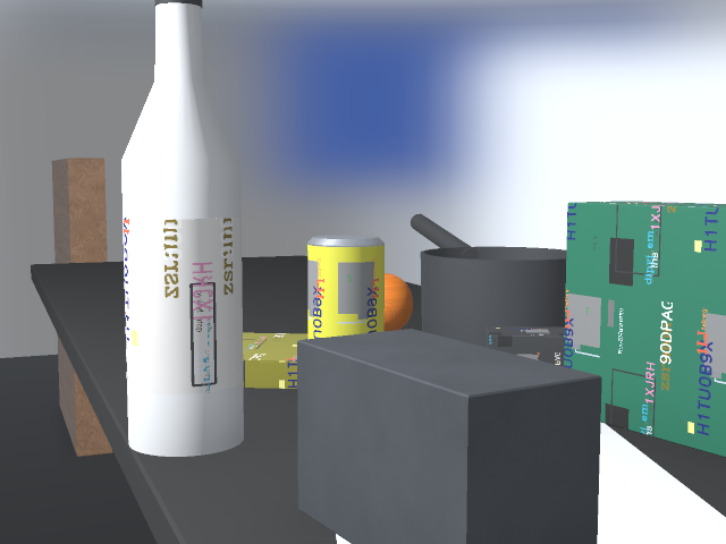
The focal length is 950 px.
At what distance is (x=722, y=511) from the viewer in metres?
0.502

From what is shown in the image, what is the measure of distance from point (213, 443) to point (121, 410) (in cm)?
13.8

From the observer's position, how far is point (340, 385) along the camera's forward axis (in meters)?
0.456

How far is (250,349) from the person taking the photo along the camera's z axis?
83.3 cm

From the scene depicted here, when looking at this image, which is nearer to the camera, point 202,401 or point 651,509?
point 651,509

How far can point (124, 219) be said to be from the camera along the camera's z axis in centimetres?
60.3

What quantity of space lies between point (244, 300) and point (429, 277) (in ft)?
1.413

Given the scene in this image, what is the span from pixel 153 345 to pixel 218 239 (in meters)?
0.077

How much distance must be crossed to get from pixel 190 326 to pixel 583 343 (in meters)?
0.286

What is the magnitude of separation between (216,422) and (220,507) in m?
0.103

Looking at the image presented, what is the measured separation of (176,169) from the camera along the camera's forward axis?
22.79 inches

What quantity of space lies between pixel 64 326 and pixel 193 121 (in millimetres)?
596

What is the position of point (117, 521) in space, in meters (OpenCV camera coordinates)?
(-0.660, 0.672, 2.546)

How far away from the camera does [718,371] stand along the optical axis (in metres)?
0.595

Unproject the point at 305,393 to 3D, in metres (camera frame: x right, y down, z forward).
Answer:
(-0.030, 0.063, 0.488)

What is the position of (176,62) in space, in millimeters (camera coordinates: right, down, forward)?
(-117, -131, 594)

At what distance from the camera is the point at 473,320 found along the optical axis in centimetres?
92.5

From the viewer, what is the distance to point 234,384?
2.017ft

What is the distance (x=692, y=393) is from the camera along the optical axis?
61.3 centimetres
